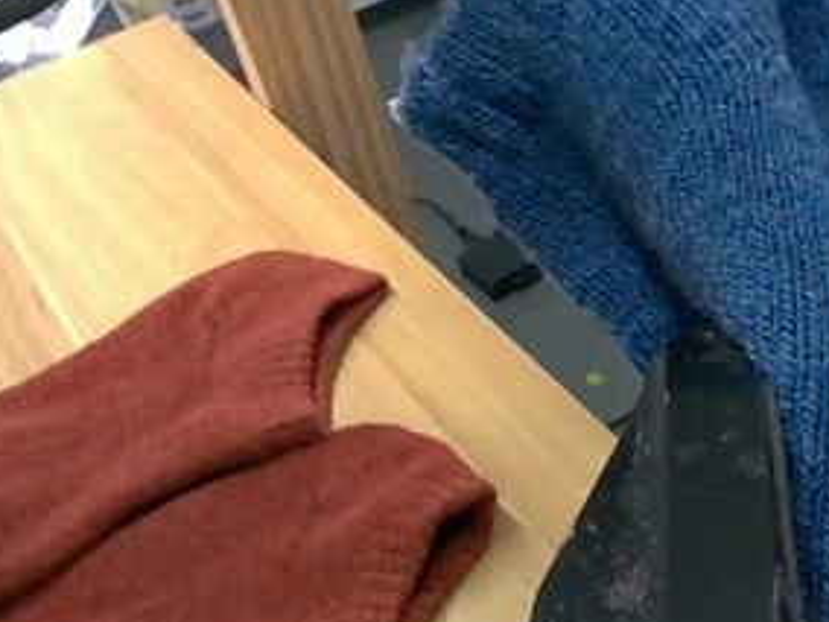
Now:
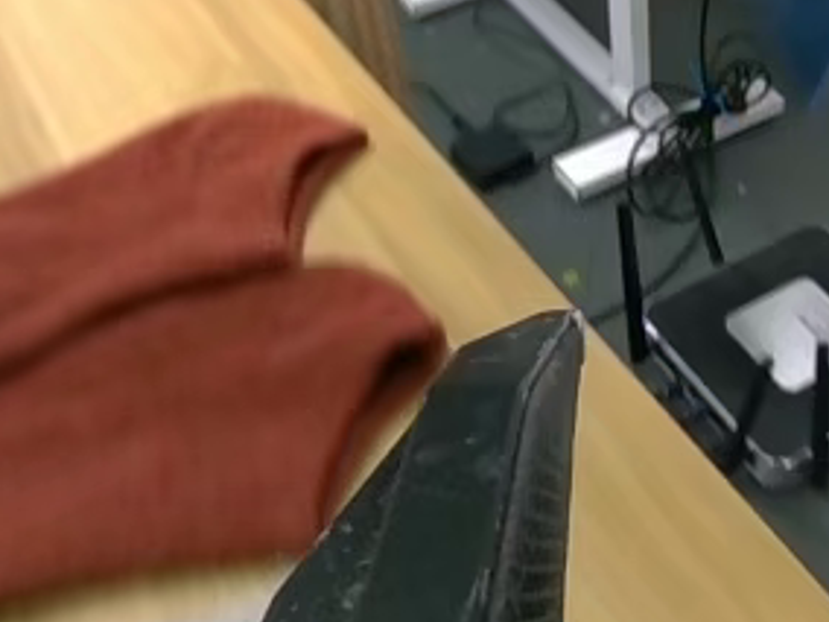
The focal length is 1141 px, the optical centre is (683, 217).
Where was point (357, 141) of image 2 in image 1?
[377, 289]
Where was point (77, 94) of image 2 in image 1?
[81, 272]
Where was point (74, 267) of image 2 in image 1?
[92, 462]
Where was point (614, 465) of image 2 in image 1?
hidden
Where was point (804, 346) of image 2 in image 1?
out of view
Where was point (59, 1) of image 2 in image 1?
[53, 173]
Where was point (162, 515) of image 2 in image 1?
out of view
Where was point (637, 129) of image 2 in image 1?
hidden
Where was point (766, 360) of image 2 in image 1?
hidden
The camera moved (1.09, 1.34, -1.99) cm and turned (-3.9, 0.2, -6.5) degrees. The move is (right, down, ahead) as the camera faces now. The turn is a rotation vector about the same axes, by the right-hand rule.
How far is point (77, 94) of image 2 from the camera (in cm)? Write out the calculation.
Same point in image 1: (81, 272)
Lens distortion: too large to triangulate
Estimated depth ~ 42.4 cm
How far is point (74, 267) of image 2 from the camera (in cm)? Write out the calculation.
Same point in image 1: (92, 462)
Lens distortion: too large to triangulate
Estimated depth ~ 34.4 cm
